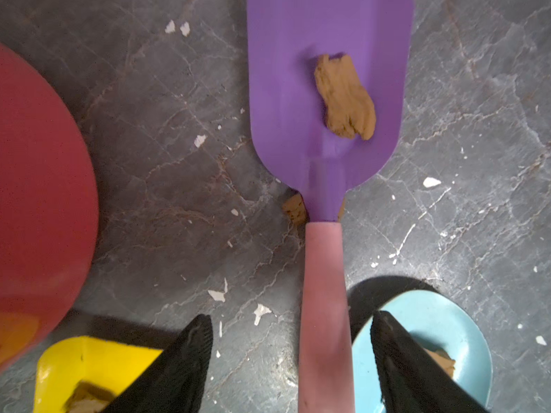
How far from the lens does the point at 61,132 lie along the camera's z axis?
111 millimetres

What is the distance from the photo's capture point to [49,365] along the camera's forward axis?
122mm

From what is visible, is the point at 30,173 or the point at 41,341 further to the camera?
the point at 41,341

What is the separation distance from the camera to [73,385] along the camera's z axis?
0.126 m

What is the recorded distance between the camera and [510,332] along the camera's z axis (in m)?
0.120

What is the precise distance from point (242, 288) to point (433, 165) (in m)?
0.116

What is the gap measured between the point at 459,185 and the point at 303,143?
84mm

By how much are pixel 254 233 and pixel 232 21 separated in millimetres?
99

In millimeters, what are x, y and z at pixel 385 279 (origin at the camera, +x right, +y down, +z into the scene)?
(58, 36, 120)

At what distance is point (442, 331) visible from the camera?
0.384 feet

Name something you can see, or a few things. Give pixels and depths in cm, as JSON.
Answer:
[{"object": "floor", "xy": [501, 178], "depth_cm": 11.3}, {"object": "purple trowel", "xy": [285, 88], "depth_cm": 11.3}, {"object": "blue trowel", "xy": [440, 323], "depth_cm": 11.6}, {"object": "soil", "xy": [346, 98], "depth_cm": 10.6}, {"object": "yellow trowel", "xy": [77, 367], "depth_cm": 12.5}]

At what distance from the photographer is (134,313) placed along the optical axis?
0.128 m

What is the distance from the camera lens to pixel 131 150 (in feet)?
0.400

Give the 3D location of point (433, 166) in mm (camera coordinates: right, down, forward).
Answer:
(82, -20, 115)

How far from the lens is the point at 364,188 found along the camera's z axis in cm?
11.7

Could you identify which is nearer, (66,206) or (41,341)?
(66,206)

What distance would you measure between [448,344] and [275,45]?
16.6 cm
